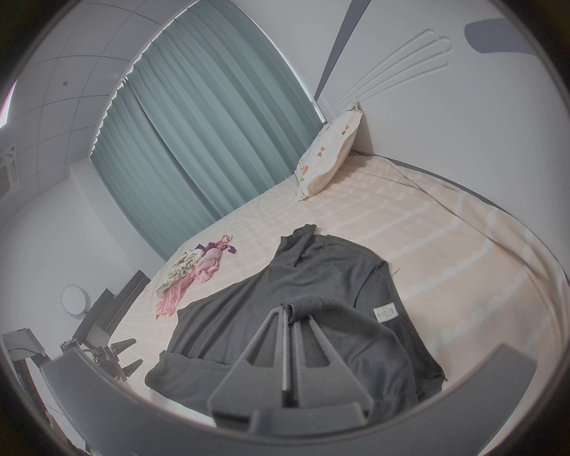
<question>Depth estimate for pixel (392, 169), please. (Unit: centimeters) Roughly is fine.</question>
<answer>~40 cm.</answer>
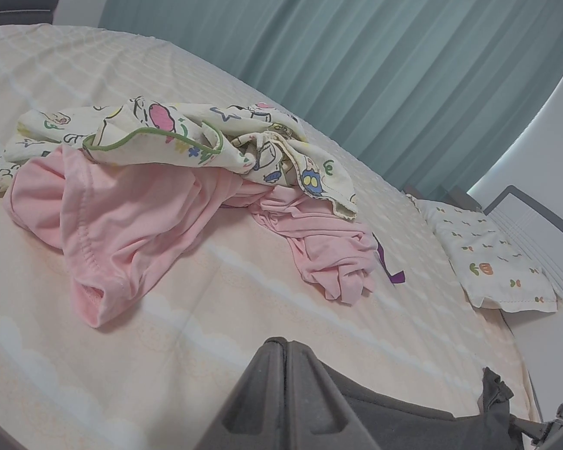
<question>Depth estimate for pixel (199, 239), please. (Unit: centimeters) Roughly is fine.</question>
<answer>~19 cm.</answer>
